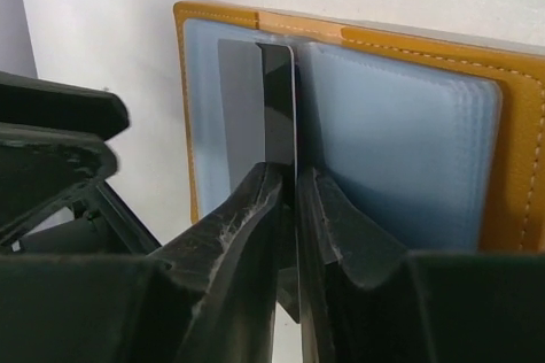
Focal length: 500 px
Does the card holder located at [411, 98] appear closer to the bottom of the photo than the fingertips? no
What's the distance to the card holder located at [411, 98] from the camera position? about 4.2 inches
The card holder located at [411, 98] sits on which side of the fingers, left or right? right
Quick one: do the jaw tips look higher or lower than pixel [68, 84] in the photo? lower
